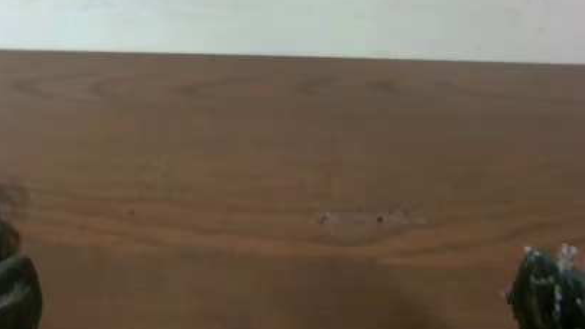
What's the depth of the point at (272, 303) in this frame? Round it. Answer in a sentence. The depth is 12 inches.
For the point at (45, 160) and the point at (65, 256), which is farther from the camera? Answer in a sentence. That would be the point at (45, 160).
Find the distance between the point at (220, 126) and the camera. Round it. Answer in a sentence. It's about 18 inches away.
How far is the point at (228, 145) from me, looking through this camera? Round it. Answer in a sentence. Its depth is about 17 inches.
Estimate the camera's range to the point at (189, 54). Round it. Tell me briefly. Close to 24 inches.
Estimate the camera's range to the point at (361, 209). Round it. Answer in a sentence. The point at (361, 209) sits about 14 inches away.
